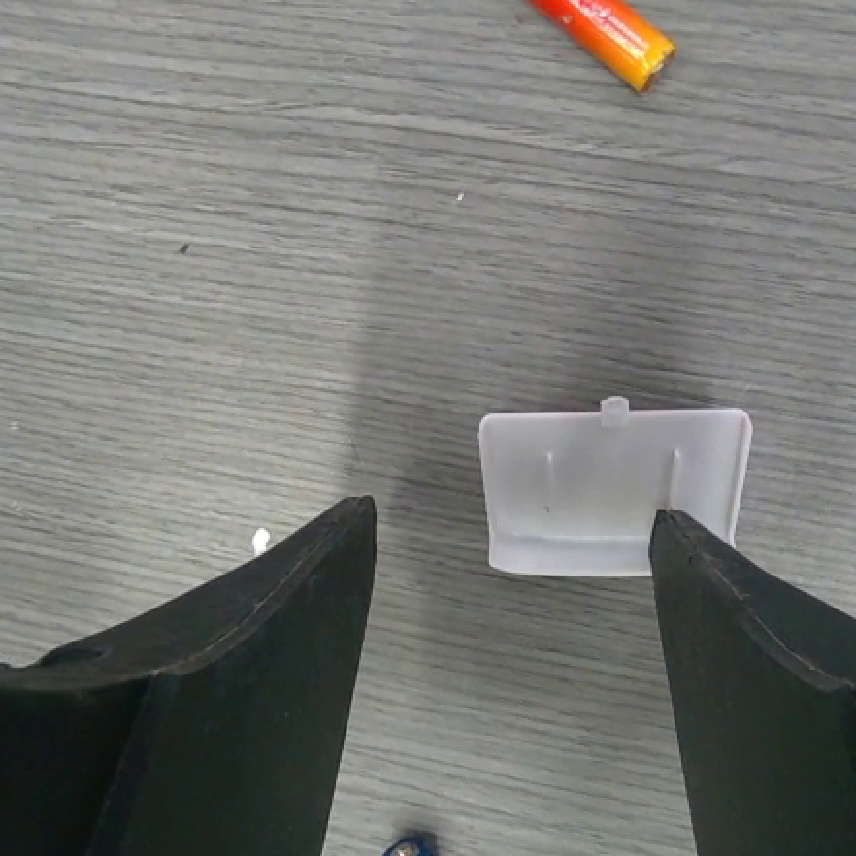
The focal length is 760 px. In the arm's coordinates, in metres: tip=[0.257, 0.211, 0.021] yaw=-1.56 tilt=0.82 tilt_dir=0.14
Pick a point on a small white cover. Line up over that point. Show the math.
Small white cover: at (575, 482)
Spot straight below the gripper: (513, 522)
Error right in the image: about 0.012 m
Error up in the image: about 0.008 m
Image right, in the arm's axes = (cos(yaw), sin(yaw)) = (cos(-1.56), sin(-1.56)) = (0.011, -1.000)
Image up, in the arm's axes = (-sin(yaw), cos(yaw)) = (1.000, 0.011)
Move = error right * image right + error up * image up = 0.012 * (0.011, -1.000) + 0.008 * (1.000, 0.011) = (0.008, -0.012) m
Target = tip + move = (0.257, 0.211) + (0.008, -0.012) = (0.265, 0.199) m
Distance to move = sqrt(0.008^2 + (-0.012)^2) = 0.014 m
Lined up to begin with (within 0.02 m)? 0.014 < 0.02, so yes
